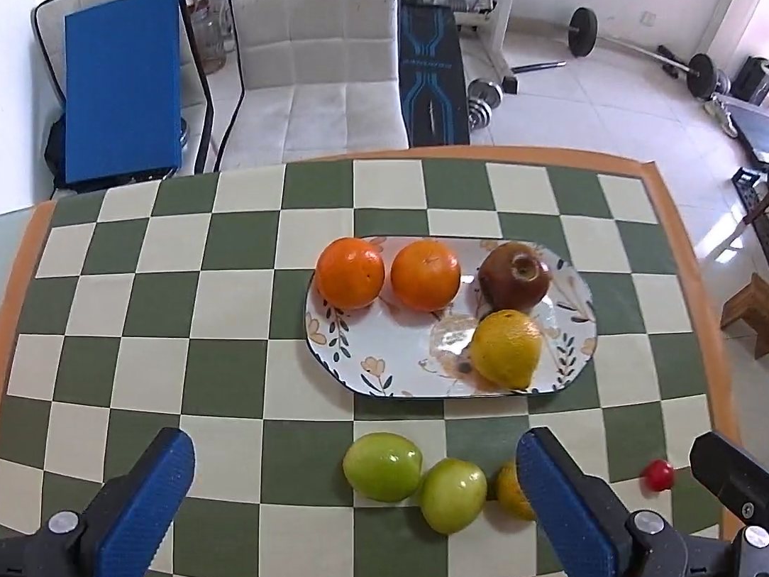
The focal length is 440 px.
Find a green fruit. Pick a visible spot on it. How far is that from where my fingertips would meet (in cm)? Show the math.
Where the fingertips would meet: pixel (352, 421), depth ≈ 13.1 cm
Green fruit: pixel (383, 462), depth ≈ 31.7 cm
Forward = object depth − fingertip depth = 31.7 − 13.1 = 18.6 cm
Right of the fingertips ≈ 2.3 cm
Down from the fingertips ≈ 8.3 cm
Distance = √(forward² + right² + down²) = √(18.6² + 2.3² + 8.3²) = 20.5 cm
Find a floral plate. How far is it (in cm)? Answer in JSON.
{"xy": [383, 350], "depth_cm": 39.8}
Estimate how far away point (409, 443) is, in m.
0.33
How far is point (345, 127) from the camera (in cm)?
96.2
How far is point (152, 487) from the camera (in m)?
0.09
